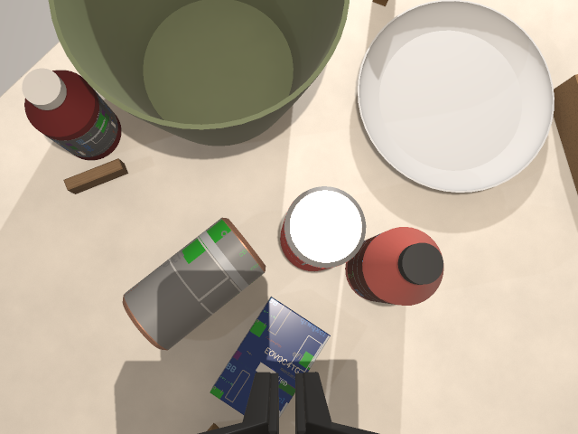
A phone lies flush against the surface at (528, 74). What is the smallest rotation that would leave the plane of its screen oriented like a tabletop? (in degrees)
27°

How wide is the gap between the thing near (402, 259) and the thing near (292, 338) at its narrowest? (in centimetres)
5 centimeters

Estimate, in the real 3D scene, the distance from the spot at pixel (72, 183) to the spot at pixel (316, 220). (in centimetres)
25 centimeters

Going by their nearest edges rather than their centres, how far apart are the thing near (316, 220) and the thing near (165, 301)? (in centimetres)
2 centimeters

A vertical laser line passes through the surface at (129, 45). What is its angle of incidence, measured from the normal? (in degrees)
79°

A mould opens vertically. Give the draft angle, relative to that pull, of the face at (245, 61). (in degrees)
90°

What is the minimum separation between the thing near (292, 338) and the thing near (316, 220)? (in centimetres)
4 centimeters

